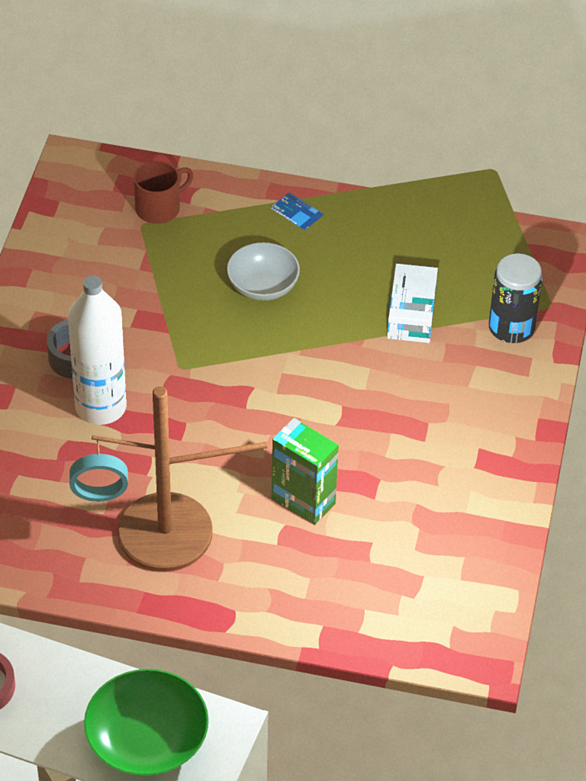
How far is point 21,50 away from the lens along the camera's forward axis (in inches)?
236.13

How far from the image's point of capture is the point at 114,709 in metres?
3.382

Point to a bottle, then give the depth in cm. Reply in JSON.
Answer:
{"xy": [97, 355], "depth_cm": 393.5}

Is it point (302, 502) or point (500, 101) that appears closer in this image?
point (302, 502)

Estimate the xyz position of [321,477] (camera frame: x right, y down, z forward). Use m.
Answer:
(0.046, 0.141, 3.862)

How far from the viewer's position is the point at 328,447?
3.848 meters

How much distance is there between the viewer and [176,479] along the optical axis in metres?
4.001

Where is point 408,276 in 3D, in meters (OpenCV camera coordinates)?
(0.205, -0.202, 4.230)

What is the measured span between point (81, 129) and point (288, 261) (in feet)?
5.442

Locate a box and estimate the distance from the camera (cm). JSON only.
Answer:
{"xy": [412, 303], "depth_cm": 418.9}

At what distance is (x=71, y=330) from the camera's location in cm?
392.1

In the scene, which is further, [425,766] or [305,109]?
[305,109]

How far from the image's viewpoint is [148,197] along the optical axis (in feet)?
14.216

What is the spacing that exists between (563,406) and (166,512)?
0.737 metres

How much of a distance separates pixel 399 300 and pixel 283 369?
23.9 centimetres

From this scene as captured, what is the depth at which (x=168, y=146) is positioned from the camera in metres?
5.785

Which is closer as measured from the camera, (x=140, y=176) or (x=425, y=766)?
(x=140, y=176)

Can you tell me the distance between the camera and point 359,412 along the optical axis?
410.1 cm

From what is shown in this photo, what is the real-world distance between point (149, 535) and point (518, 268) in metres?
0.797
